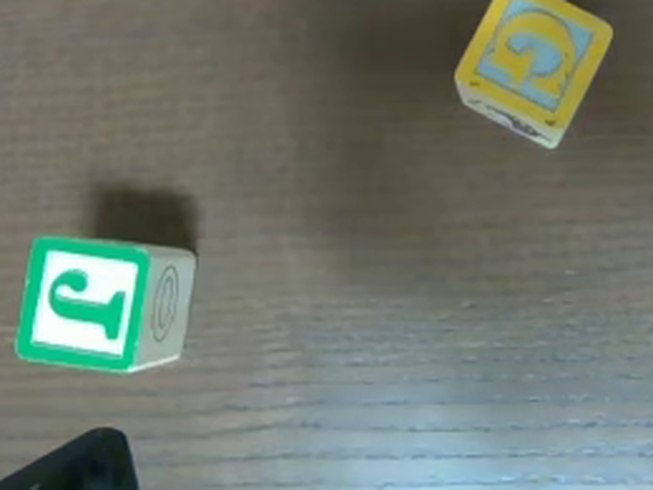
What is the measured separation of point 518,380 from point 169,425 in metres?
0.097

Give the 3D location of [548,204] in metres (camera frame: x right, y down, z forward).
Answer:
(0.061, -0.011, 0.219)

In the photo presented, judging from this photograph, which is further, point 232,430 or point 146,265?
point 232,430

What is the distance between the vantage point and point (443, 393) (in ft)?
0.735

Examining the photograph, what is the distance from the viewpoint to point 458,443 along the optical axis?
0.731 ft

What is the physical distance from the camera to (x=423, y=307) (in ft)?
0.741

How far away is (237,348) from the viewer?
0.237 m

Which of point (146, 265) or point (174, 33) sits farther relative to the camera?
point (174, 33)

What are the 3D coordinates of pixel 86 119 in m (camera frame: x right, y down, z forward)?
(-0.067, -0.036, 0.249)

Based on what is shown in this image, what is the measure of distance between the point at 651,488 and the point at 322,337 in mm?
98

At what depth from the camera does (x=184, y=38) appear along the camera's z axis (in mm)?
243

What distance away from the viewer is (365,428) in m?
0.229

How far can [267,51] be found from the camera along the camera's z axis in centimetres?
23.8

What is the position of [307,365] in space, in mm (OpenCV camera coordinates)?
(-4, 33, 233)

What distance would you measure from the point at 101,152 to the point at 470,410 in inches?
5.01

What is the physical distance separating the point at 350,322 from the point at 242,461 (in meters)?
0.048

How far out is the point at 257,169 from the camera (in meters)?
0.237

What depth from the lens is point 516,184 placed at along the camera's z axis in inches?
8.69

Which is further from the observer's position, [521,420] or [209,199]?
[209,199]

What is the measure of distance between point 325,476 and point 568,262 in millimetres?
88

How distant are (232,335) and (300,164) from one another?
0.167ft
